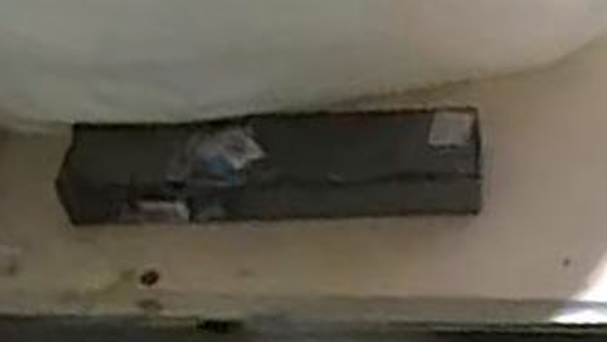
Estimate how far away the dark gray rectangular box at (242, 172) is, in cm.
65.7
